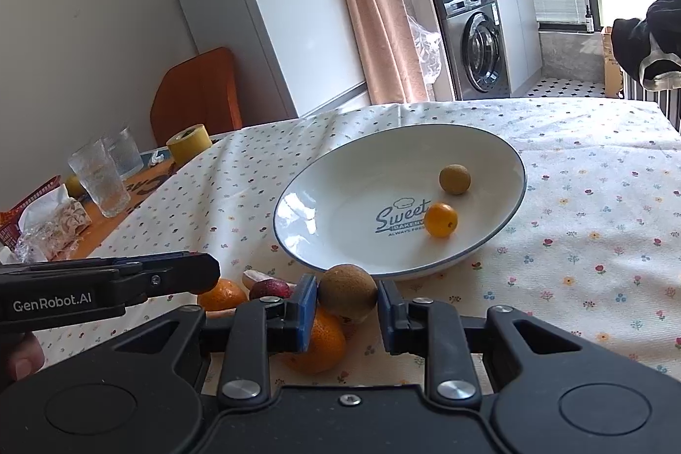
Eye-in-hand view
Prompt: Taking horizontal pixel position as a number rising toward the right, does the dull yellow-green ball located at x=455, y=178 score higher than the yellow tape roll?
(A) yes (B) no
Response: (A)

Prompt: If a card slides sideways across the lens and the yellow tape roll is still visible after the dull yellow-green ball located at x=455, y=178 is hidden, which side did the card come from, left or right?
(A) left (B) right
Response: (B)

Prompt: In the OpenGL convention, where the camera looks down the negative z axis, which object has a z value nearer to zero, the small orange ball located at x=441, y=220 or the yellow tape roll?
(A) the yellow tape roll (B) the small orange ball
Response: (B)

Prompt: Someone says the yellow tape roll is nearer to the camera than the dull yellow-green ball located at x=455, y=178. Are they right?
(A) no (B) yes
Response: (A)

